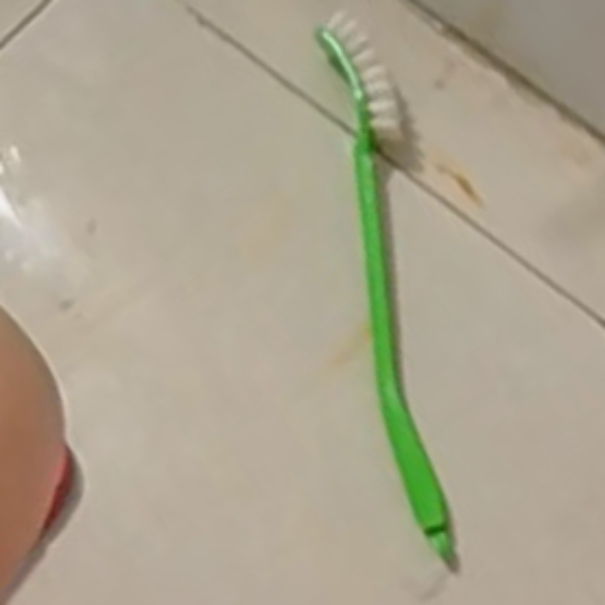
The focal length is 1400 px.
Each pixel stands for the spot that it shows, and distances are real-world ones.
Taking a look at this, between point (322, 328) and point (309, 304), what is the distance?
17mm

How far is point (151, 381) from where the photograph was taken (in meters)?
0.830

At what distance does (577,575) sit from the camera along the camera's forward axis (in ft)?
2.625

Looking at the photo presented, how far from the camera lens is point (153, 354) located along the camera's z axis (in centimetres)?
83.5

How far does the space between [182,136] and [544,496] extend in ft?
1.036

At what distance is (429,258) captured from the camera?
0.858 m

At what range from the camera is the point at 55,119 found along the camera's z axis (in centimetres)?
89.3

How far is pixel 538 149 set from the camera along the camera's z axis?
0.888 metres

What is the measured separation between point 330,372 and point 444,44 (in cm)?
23.5

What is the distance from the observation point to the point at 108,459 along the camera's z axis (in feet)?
2.658

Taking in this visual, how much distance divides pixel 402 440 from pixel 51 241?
246mm

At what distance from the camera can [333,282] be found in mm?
851

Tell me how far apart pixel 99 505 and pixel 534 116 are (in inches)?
14.34

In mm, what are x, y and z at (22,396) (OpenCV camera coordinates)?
(-75, 25, 375)

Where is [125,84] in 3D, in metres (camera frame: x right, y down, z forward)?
(-0.115, -0.141, 0.906)

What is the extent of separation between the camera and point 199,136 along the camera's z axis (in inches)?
35.01

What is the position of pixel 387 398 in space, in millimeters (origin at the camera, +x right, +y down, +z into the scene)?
(50, 56, 827)

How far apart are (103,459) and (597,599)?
292 millimetres
